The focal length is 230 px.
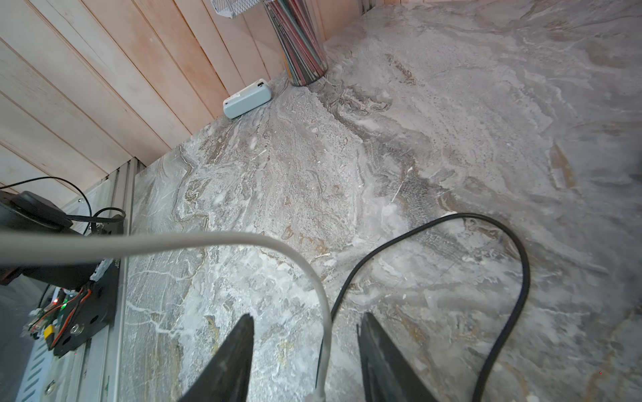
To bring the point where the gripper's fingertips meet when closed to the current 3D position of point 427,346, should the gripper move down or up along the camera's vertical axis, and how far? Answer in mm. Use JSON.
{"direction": "down", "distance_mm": 43}

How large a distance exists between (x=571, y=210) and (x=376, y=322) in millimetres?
191

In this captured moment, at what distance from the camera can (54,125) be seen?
1.524 ft

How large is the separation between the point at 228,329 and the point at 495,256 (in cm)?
22.6

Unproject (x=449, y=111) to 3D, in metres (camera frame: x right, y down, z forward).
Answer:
(0.172, -0.096, 0.267)

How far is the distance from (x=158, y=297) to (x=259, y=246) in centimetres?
13.2

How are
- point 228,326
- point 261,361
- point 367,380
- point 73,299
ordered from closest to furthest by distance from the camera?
1. point 367,380
2. point 261,361
3. point 228,326
4. point 73,299

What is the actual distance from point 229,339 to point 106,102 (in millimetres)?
622

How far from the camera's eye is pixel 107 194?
48.0cm

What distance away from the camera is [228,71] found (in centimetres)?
56.8

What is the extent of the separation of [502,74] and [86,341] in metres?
0.58

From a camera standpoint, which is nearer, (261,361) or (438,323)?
(438,323)

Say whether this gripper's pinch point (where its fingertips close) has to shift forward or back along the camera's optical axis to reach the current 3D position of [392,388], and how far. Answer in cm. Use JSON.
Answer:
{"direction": "back", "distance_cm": 2.8}

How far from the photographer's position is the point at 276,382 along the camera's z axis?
0.17m

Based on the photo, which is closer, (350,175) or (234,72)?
(350,175)

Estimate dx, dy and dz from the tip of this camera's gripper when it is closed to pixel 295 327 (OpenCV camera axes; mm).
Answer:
(-7, 51, 92)

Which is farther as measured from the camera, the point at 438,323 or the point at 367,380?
the point at 438,323

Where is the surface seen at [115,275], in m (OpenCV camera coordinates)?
(-0.259, 0.100, 0.307)

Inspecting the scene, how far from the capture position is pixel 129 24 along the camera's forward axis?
0.45 meters

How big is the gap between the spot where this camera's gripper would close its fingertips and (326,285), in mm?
108

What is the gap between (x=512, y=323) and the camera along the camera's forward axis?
0.459ft

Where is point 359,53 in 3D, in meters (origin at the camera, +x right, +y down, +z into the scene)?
(0.108, -0.265, 0.445)

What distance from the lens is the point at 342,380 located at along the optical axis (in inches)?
6.09

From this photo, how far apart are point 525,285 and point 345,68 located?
0.41 metres

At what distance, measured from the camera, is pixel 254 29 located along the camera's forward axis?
0.55m

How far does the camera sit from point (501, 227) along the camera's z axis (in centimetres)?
17.4

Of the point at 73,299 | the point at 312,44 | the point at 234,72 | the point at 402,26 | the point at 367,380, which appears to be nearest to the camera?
the point at 367,380
